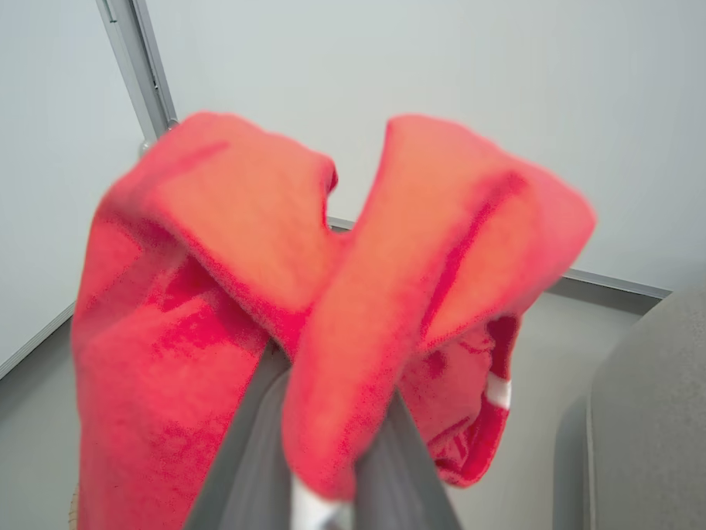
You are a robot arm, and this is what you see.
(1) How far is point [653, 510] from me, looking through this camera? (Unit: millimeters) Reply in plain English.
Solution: About 280 mm from the camera.
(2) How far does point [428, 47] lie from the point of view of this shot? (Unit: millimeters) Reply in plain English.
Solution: Roughly 519 mm.
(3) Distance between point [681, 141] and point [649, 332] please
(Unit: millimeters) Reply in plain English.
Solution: I get 282 mm.
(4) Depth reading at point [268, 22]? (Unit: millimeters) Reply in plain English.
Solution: 556 mm from the camera.
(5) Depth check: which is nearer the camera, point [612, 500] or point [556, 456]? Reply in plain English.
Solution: Point [612, 500].
